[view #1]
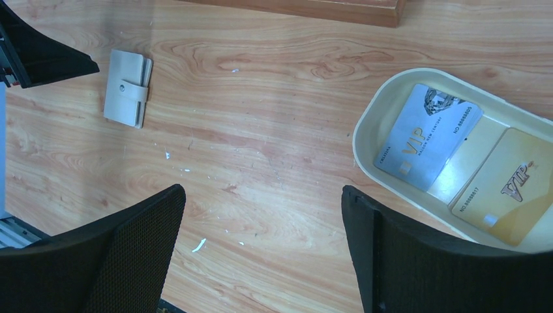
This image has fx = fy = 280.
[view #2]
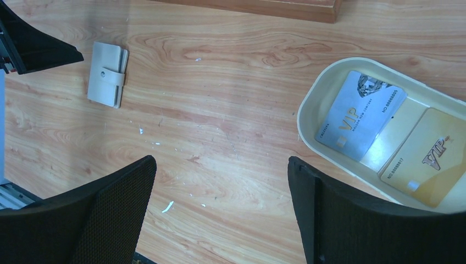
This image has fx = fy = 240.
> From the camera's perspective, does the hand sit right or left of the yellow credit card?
Left.
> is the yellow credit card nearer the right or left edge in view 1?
Right.
